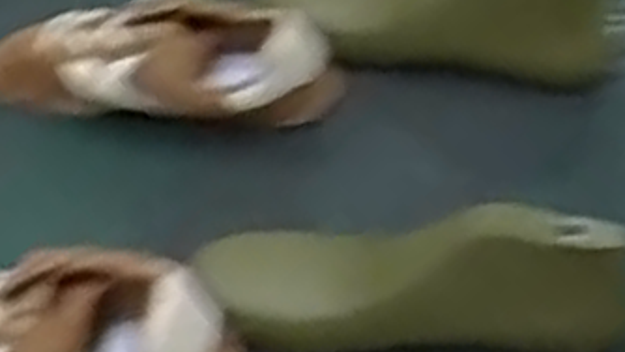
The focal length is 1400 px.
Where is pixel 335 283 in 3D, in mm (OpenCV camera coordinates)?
(12, 57, 751)

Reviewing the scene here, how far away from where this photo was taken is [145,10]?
88.9 centimetres

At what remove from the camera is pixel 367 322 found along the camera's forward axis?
74.3 cm

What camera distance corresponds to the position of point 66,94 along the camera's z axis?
2.965ft

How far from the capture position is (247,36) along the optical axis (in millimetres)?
902

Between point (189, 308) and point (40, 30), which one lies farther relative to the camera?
point (40, 30)

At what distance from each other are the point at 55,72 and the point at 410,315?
11.96 inches

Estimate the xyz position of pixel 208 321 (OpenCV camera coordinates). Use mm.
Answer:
(-55, 76, 737)

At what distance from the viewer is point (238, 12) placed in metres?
0.909

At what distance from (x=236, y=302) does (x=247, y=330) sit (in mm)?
16

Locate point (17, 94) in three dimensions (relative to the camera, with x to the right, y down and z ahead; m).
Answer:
(-0.194, -0.053, 0.913)

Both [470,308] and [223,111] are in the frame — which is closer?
[470,308]

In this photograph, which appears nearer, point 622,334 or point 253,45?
point 622,334

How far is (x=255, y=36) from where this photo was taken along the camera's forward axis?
89.9 cm

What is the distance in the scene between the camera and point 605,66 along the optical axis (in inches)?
37.44

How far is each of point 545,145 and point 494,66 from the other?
69 mm

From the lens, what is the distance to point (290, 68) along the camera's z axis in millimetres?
876

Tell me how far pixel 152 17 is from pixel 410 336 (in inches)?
10.96

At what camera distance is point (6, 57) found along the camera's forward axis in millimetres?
918

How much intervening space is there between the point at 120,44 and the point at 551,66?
0.286m

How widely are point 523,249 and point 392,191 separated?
19.3 centimetres
